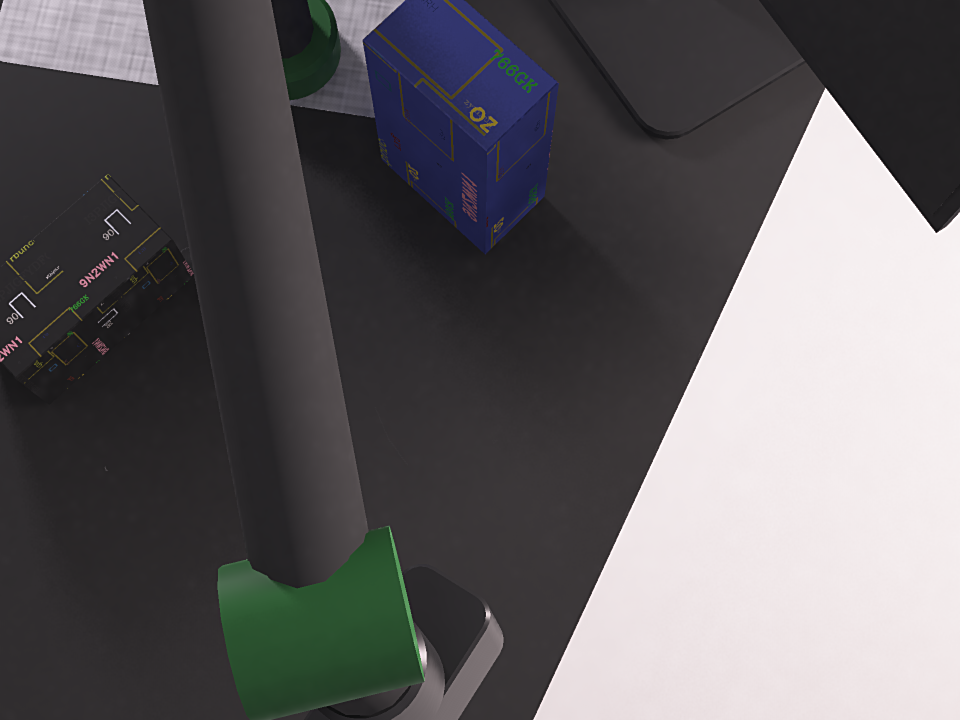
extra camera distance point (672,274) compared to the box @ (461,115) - 16 centimetres.
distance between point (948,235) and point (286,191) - 159 centimetres.
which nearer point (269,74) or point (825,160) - Point (269,74).
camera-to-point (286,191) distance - 49 centimetres.
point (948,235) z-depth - 192 centimetres.
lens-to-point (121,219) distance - 89 centimetres.
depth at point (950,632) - 179 centimetres.
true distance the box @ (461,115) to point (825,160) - 125 centimetres.
